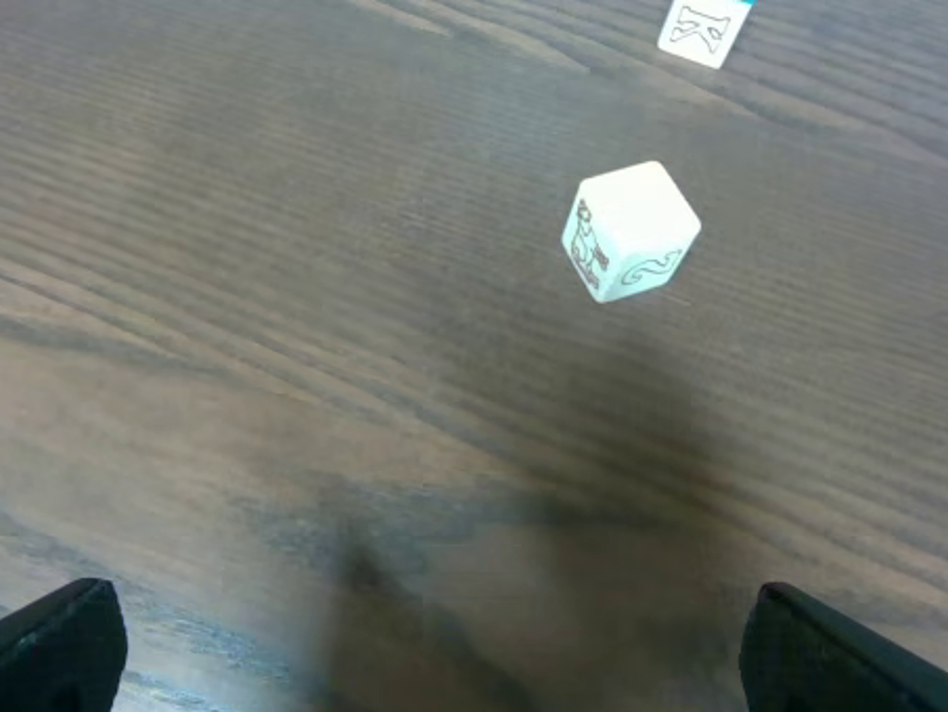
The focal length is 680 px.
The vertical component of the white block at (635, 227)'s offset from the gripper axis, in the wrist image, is 22 mm up.
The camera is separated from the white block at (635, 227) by 208 mm.
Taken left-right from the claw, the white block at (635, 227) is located 64 mm right.
